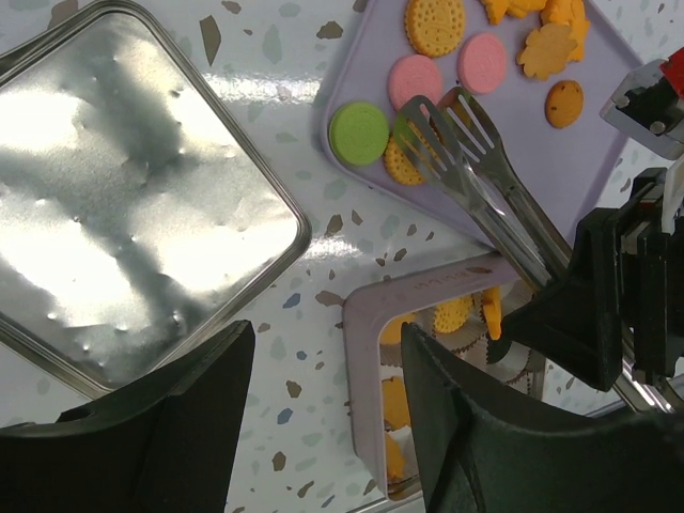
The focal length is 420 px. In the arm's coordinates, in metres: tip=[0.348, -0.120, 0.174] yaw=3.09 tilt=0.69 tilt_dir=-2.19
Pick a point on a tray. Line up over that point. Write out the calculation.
Tray: pixel (374, 53)
Where the gripper would land: (240, 236)
Gap right in the picture ≈ 0.100 m
Gap up in the picture ≈ 0.124 m
Picture right, in the arm's axes = (cos(yaw), sin(yaw)) = (cos(3.09), sin(3.09)) = (-0.999, 0.052)
Picture up, in the arm's axes = (-sin(yaw), cos(yaw)) = (-0.052, -0.999)
Move = gap right × picture right + gap up × picture up = 0.100 × (-0.999, 0.052) + 0.124 × (-0.052, -0.999) = (-0.106, -0.119) m
New position = tip + move = (0.348, -0.120) + (-0.106, -0.119) = (0.242, -0.239) m
Distance to move = √((-0.106)² + (-0.119)²) = 0.159 m
Lined up already (within 0.02 m)? 0.159 ≥ 0.02, so no
